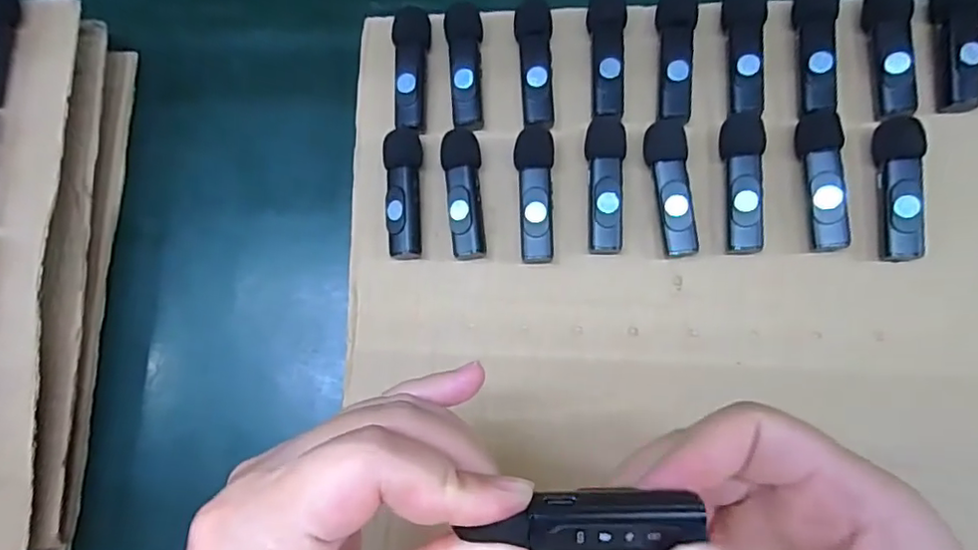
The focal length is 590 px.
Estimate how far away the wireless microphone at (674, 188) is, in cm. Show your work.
Opposite edges: (661, 119), (677, 257)
Physical size across the view ≈ 6.6 cm
Size in the image = √((677 - 661)² + (257 - 119)²) = 139 px
Depth = focal length × physical size / size in the image = 590 × 6.6 / 139 = 28.0 cm
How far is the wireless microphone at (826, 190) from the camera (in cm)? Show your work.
Opposite edges: (818, 110), (828, 252)
Physical size across the view ≈ 6.5 cm
Size in the image = √((828 - 818)² + (252 - 110)²) = 142 px
Depth = focal length × physical size / size in the image = 590 × 6.5 / 142 = 27.0 cm
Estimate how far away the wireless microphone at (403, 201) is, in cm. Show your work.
Opposite edges: (403, 127), (403, 259)
Physical size across the view ≈ 6.7 cm
Size in the image = 259 - 127 = 132 px
Depth = focal length × physical size / size in the image = 590 × 6.7 / 132 = 29.9 cm
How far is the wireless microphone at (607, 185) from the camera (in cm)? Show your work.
Opposite edges: (604, 116), (604, 254)
Physical size across the view ≈ 6.6 cm
Size in the image = 254 - 116 = 138 px
Depth = focal length × physical size / size in the image = 590 × 6.6 / 138 = 28.2 cm
